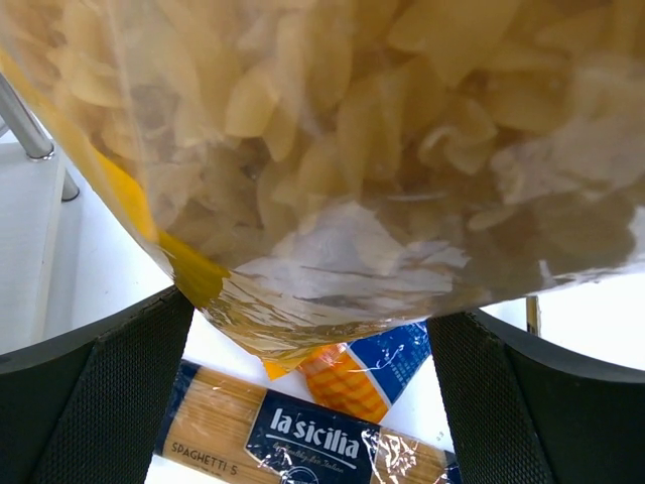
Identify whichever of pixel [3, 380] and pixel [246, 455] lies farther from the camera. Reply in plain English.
Pixel [246, 455] is further.
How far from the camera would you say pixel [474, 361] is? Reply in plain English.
About 4.0 in from the camera.
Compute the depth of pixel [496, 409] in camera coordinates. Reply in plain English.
Pixel [496, 409] sits about 3.5 in away.
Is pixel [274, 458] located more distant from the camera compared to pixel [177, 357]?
yes
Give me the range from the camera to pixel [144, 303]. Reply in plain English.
It's 4.8 in away.
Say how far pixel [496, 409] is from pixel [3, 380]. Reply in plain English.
3.8 in
